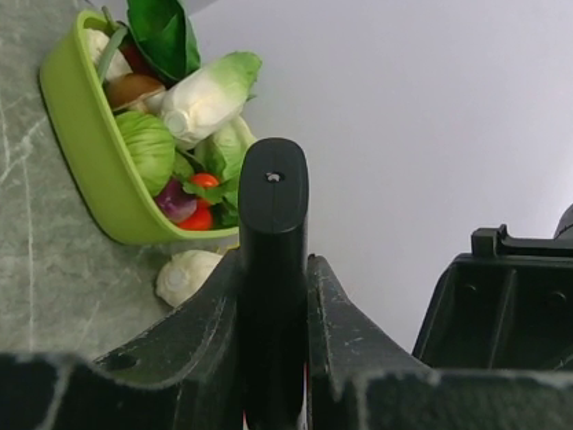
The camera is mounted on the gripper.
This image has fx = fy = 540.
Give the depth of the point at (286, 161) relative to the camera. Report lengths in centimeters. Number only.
11.1
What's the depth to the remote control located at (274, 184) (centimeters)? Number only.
10.5
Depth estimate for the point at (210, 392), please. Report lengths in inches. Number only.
2.9
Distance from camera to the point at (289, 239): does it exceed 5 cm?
Yes.
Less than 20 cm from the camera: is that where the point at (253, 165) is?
Yes.
